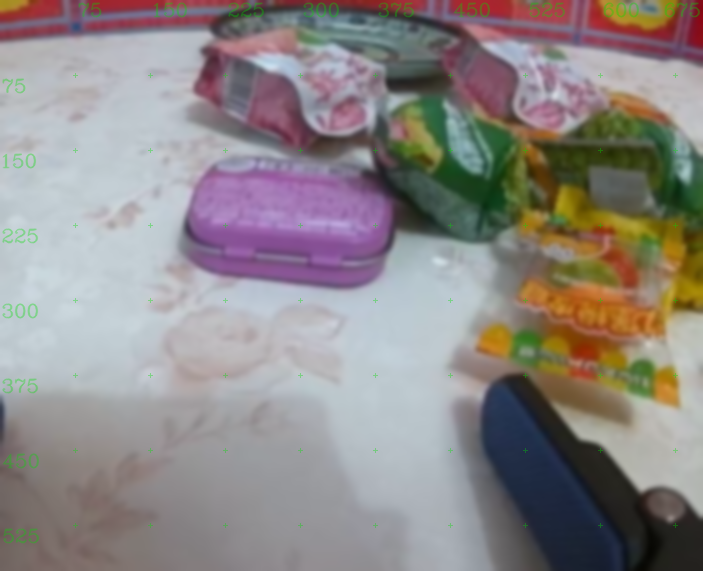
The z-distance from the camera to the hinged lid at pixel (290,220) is 15 centimetres.
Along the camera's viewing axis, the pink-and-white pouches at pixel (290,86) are 20 centimetres out.
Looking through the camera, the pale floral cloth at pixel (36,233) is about 16 centimetres away.
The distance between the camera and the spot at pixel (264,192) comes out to 16 centimetres.
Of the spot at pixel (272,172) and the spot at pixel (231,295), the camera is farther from the spot at pixel (272,172).
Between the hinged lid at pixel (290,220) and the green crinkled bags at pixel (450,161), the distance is 5 centimetres.
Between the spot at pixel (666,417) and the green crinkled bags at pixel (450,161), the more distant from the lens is the green crinkled bags at pixel (450,161).
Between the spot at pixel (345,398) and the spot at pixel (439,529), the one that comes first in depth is the spot at pixel (439,529).
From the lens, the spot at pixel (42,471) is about 10 centimetres away.
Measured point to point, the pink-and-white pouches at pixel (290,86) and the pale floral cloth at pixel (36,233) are 11 centimetres apart.
